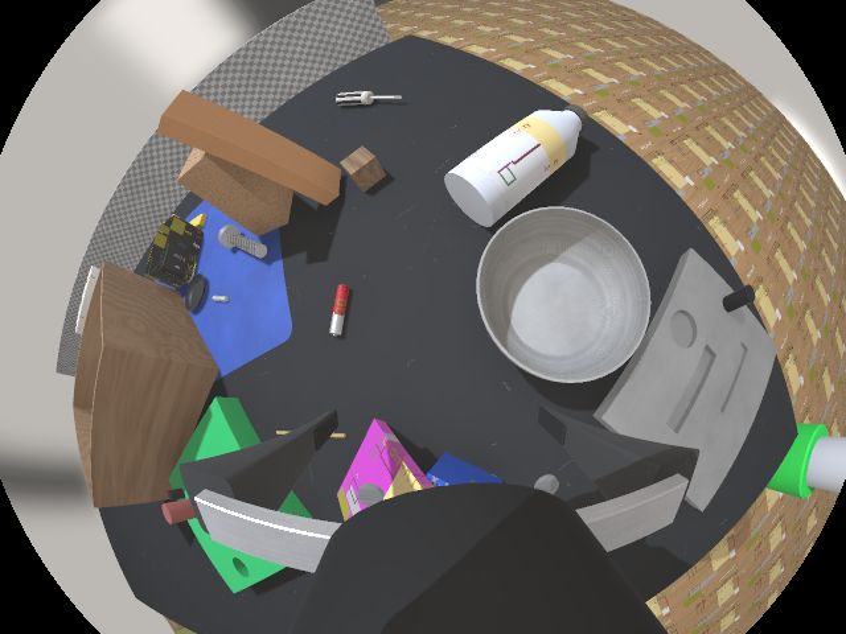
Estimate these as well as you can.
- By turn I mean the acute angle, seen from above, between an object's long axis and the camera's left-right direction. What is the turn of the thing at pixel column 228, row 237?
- 27 degrees
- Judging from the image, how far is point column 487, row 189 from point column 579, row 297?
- 10.4 cm
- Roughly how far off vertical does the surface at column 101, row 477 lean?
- 0 degrees
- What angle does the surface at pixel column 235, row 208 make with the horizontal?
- 90 degrees
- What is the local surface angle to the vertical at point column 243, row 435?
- 0 degrees
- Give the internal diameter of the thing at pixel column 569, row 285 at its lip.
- 10.9 cm
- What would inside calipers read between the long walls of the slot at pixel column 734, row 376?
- 1.1 cm
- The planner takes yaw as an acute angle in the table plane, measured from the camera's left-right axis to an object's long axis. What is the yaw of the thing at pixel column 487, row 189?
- 40 degrees
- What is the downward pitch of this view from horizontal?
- 70 degrees
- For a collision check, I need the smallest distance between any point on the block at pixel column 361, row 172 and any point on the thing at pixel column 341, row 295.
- 10.9 cm
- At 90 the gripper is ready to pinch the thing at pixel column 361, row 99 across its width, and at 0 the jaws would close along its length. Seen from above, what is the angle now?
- 28 degrees
